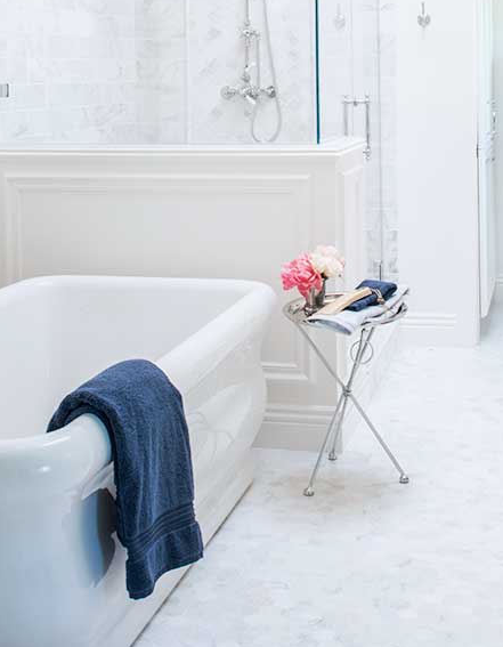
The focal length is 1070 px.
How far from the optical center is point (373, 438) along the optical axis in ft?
11.9

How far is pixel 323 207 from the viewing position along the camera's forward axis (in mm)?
3419

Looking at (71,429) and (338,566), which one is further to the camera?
(338,566)

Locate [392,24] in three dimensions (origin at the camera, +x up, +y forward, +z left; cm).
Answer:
(134, 467, -63)

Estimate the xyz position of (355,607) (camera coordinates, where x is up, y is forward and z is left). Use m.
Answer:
(-0.63, 2.47, -0.23)

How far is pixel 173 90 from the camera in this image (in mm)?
3612

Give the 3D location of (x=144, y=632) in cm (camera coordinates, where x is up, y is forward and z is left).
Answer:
(-65, 240, 22)

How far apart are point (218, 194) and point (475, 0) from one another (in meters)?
1.82

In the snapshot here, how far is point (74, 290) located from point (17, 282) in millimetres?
283

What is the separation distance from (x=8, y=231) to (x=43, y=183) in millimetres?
207

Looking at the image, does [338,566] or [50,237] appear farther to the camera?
[50,237]

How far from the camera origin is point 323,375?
3.49 metres

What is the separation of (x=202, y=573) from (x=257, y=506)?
0.44 meters

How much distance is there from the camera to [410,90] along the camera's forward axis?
4733mm

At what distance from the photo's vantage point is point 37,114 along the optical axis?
379cm

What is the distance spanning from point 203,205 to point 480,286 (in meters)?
1.83

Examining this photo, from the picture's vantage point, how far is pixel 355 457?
344 cm

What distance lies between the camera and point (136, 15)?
3.66m

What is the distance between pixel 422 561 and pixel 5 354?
1.31 metres

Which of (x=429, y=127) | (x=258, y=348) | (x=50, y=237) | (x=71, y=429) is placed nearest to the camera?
(x=71, y=429)

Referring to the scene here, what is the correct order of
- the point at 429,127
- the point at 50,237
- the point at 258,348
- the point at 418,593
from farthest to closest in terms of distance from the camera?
the point at 429,127 > the point at 50,237 > the point at 258,348 > the point at 418,593

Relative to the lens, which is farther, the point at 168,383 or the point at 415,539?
the point at 415,539

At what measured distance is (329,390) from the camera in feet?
11.5
